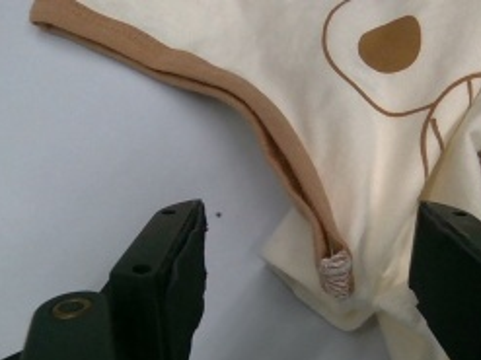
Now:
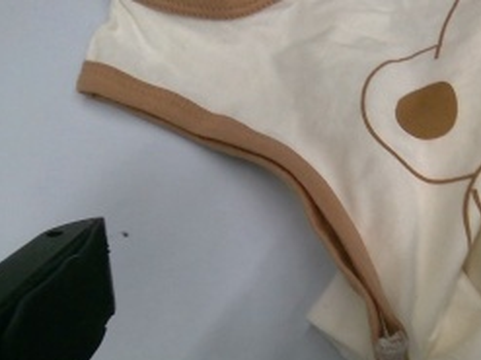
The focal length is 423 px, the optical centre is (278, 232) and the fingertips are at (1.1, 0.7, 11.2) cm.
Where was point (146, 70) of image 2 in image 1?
[104, 3]
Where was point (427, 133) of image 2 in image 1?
[389, 67]
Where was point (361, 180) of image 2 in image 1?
[318, 111]
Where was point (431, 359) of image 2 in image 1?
[385, 293]
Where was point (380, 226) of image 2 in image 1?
[335, 157]
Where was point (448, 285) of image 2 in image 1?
[403, 215]
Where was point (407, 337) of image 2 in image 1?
[352, 258]
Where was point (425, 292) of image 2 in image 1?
[378, 224]
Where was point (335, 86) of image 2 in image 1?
[298, 21]
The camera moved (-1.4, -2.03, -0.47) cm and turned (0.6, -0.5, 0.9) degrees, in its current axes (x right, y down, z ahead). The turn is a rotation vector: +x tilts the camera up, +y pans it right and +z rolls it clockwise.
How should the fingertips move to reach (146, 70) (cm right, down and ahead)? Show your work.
In image 1: (104, 3)
Lens distortion: small
Without the rotation = (104, 3) rotated by (-0.6, 0.5, -0.9) degrees = (106, 12)
Disparity in y = 12 − 70 = -58 px
Pixels from centre = 12 − 232 = -220 px
Depth = (focal length × move down − pixels from centre × move ahead) ÷ disparity = (423 × (-2.03) − (-220) × (-0.47)) ÷ (-58) = (-858.69 − 103.4) ÷ (-58) = -962.09 ÷ (-58) = 16.6 cm
Right of the camera = (x − centre x) × depth ÷ focal length = (146 − 278) × 16.6 ÷ 423 = -5.2 cm
Down from the camera = (y − centre y) × depth ÷ focal length = (70 − 232) × 16.6 ÷ 423 = -6.4 cm
Offset = (right, down, depth) − fingertips = (-5.2, -6.4, 16.6) − (1.1, 0.7, 11.2) = (-6.3, -7.1, 5.4) cm
Between the fingers? no
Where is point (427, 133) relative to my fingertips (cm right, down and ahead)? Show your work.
In image 1: (389, 67)
Lens distortion: small
Without the rotation = (389, 67) rotated by (-0.6, 0.5, -0.9) degrees = (390, 70)
Disparity in y = 70 − 133 = -63 px
Pixels from centre = 70 − 232 = -162 px
Depth = (focal length × move down − pixels from centre × move ahead) ÷ disparity = (423 × (-2.03) − (-162) × (-0.47)) ÷ (-63) = (-858.69 − 76.14) ÷ (-63) = -934.83 ÷ (-63) = 14.8 cm
Right of the camera = (x − centre x) × depth ÷ focal length = (427 − 278) × 14.8 ÷ 423 = 5.2 cm
Down from the camera = (y − centre y) × depth ÷ focal length = (133 − 232) × 14.8 ÷ 423 = -3.5 cm
Offset = (right, down, depth) − fingertips = (5.2, -3.5, 14.8) − (1.1, 0.7, 11.2) = (4.1, -4.2, 3.6) cm
Between the fingers? no
